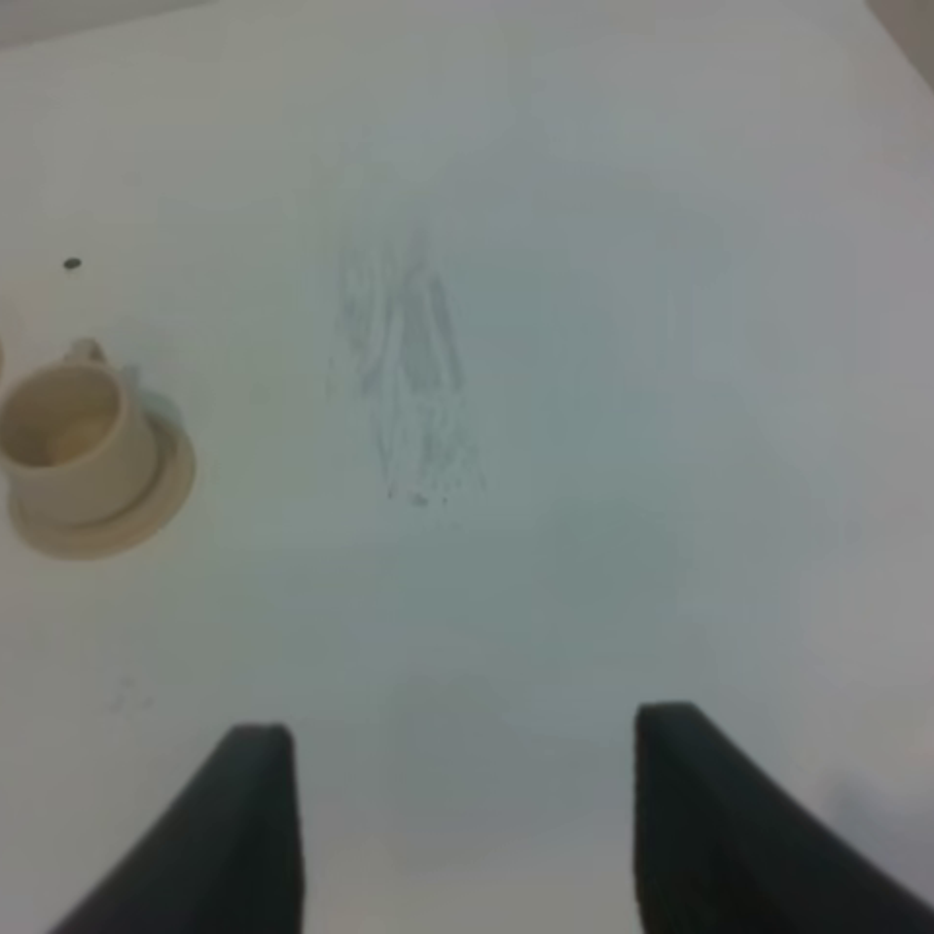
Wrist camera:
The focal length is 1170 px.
> Before the grasp: does the faint grey scuff fit within a 3 cm grip aperture? Return JSON.
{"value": false}
> Depth of the faint grey scuff from the viewer (cm)? A rough figure will do. Return JSON.
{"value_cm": 52}
